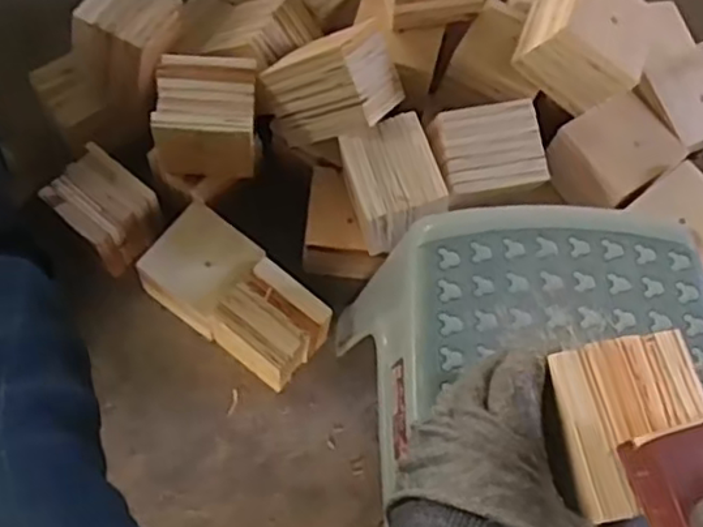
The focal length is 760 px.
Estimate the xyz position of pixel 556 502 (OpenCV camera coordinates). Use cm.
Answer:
(10.9, 12.8, 41.2)

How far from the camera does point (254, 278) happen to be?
762mm

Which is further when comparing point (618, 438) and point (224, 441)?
point (224, 441)

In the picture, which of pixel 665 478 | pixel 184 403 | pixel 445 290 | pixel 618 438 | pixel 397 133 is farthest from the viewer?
pixel 184 403

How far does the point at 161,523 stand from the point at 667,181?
23.78 inches

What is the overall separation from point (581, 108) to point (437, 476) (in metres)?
0.495

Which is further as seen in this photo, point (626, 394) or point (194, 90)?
point (194, 90)

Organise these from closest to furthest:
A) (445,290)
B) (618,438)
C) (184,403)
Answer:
(618,438) < (445,290) < (184,403)

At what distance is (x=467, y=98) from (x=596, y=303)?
385 millimetres

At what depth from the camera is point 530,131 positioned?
29.09 inches

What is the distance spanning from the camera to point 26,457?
0.382 meters

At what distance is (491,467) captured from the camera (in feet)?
1.314

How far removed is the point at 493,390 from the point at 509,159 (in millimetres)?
353

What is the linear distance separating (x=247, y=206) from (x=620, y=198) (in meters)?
0.542

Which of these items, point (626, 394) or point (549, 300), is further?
point (549, 300)

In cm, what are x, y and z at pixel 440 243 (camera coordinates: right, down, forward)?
(6.3, -1.4, 54.9)

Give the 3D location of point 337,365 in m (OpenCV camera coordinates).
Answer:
(-0.016, 0.110, 0.823)

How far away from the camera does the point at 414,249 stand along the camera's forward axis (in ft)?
1.827

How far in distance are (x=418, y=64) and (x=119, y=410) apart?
0.485 meters

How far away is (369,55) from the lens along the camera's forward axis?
744mm

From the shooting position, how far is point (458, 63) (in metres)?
0.793

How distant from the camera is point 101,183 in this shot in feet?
2.639

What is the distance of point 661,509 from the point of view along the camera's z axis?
38.0cm
